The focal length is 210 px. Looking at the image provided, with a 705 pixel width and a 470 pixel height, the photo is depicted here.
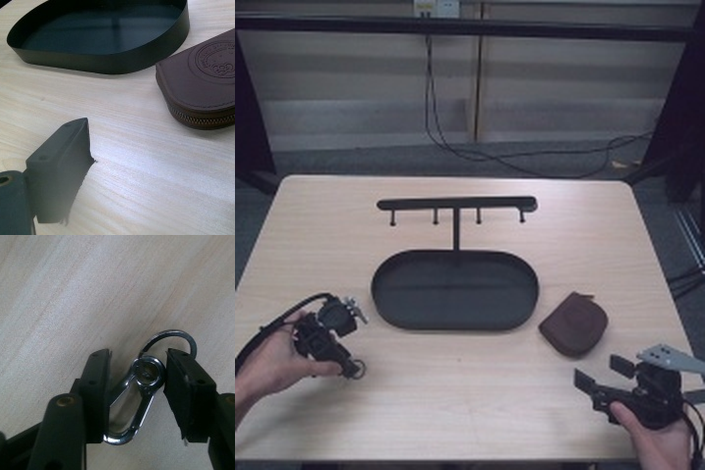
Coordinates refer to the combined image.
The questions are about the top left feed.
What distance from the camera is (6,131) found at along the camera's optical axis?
258 millimetres

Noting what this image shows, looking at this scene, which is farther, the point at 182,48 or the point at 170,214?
the point at 182,48

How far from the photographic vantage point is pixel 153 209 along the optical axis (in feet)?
0.477

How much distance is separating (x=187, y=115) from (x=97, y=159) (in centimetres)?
8.6

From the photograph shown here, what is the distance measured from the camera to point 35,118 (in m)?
0.253

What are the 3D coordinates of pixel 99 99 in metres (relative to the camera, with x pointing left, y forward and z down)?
(0.018, 0.234, -0.019)

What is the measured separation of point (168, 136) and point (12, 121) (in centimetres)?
18.7

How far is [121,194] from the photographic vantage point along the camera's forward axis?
161mm

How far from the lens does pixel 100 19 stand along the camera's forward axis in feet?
1.142

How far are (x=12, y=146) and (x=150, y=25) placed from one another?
0.729 ft

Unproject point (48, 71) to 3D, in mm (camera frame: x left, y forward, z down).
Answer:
(94, 308, -64)

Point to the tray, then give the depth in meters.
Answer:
(110, 61), 0.235 meters

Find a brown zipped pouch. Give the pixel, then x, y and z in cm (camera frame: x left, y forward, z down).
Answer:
(226, 69), at (-8.8, 16.1, -3.9)

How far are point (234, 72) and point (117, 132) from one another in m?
0.111

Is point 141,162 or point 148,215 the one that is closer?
point 148,215

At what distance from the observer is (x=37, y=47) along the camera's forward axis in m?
0.368

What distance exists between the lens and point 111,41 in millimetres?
295

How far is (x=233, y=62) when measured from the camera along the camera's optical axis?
16.4 cm

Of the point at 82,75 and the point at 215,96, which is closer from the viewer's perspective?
the point at 215,96
